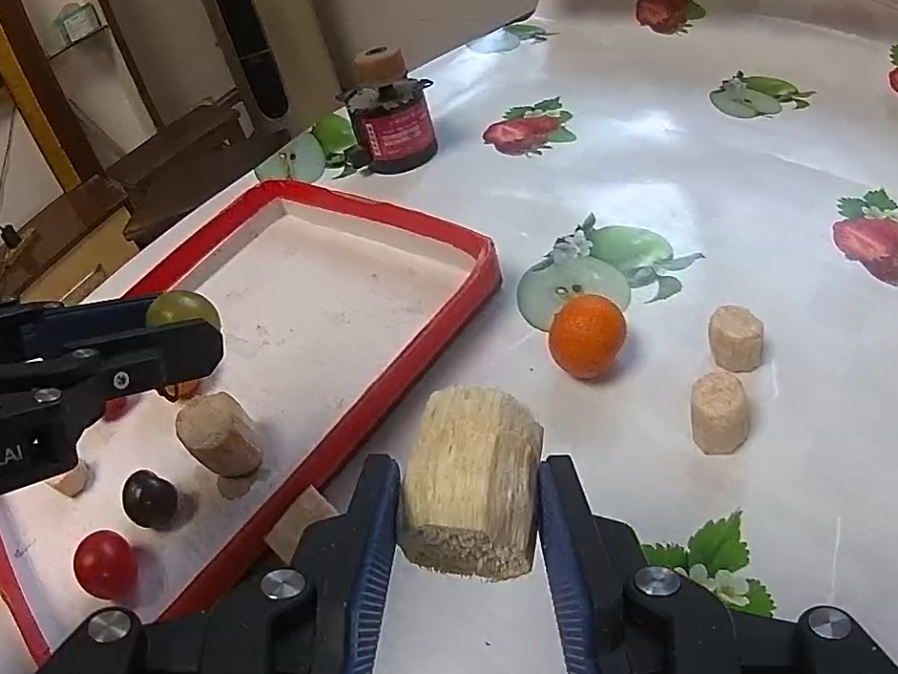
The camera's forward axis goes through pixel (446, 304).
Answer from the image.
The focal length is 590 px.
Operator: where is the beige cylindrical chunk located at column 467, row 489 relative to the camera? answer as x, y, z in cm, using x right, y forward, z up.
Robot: [0.1, 10.9, -3.2]
